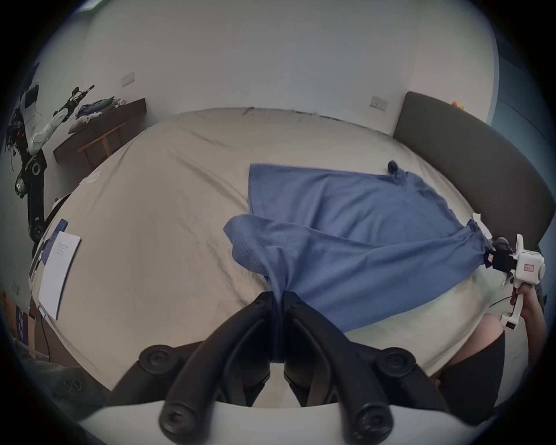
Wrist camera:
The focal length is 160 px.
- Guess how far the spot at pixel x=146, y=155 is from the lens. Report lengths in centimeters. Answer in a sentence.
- The camera sees the spot at pixel x=146, y=155 at a depth of 46.0 cm.
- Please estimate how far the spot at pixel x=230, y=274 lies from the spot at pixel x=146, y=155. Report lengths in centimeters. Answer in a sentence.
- The 3D distance between the spot at pixel x=230, y=274 and the spot at pixel x=146, y=155 comes to 60.0 cm.
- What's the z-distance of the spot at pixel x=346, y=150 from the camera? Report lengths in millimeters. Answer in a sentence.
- From the viewpoint of this photo, the spot at pixel x=346, y=150 is 590 mm away.
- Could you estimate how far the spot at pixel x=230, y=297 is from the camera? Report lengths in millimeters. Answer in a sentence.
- The distance from the camera to the spot at pixel x=230, y=297 is 192 mm.
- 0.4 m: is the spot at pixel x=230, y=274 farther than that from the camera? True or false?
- False.
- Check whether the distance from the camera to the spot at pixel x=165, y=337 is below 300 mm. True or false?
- True.
